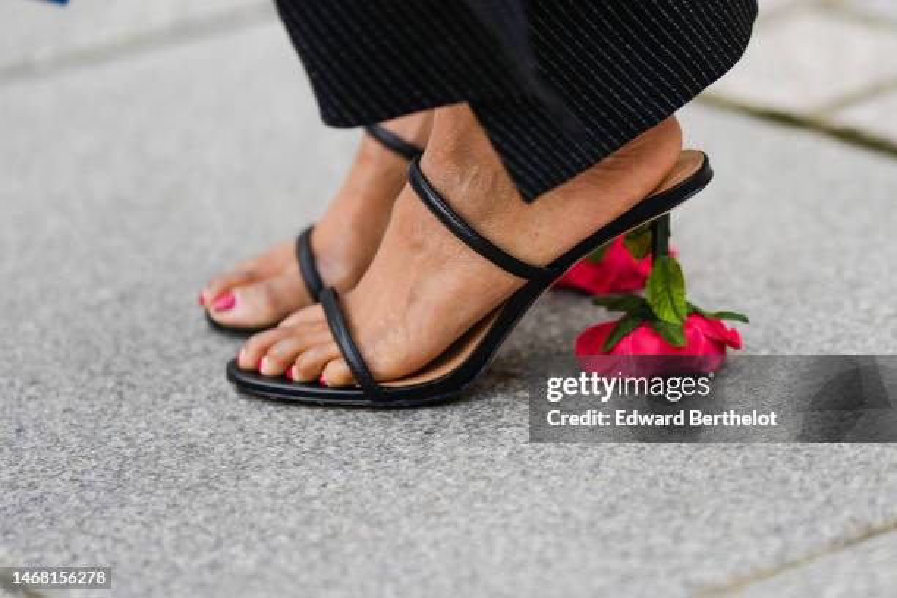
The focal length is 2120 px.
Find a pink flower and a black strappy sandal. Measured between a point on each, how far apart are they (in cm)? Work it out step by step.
Pink flower: pixel (652, 345), depth ≈ 92.0 cm
Black strappy sandal: pixel (487, 330), depth ≈ 92.9 cm
Difference across the image ≈ 7.2 cm
Depth difference = 92.9 - 92.0 = 0.9 cm
Distance = √(difference across the image² + depth difference²) = √(7.2² + 0.9²) = 7.3 cm
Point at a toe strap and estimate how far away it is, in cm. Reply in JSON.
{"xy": [348, 343], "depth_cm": 93.5}
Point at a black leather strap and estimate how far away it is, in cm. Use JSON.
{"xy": [469, 230], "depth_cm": 90.5}
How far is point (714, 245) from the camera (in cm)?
109.6
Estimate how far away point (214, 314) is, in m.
1.021
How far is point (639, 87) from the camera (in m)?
0.883
